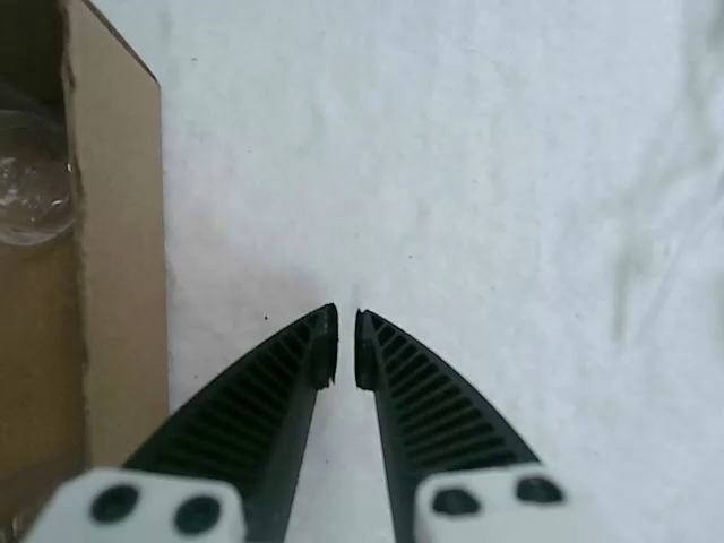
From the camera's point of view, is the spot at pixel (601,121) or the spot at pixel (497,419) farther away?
the spot at pixel (601,121)

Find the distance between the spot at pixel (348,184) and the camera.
15.8 cm

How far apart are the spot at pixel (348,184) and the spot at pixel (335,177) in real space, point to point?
0.5 cm

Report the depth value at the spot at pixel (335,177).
15.8 cm

